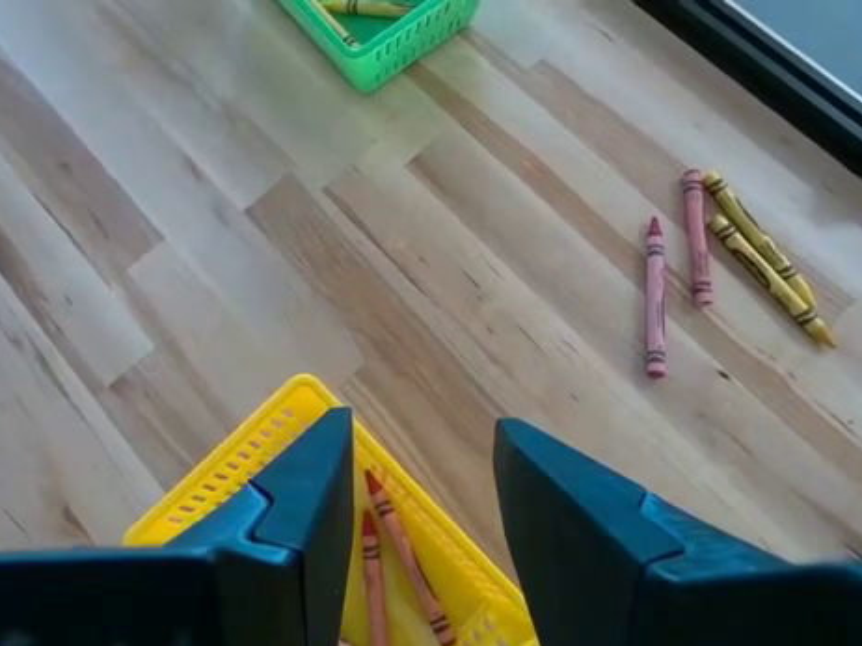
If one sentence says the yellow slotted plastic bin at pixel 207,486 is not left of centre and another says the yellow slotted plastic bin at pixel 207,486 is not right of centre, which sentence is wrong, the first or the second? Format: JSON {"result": "the first"}
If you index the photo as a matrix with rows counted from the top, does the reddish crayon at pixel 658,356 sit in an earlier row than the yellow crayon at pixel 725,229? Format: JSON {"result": "no"}
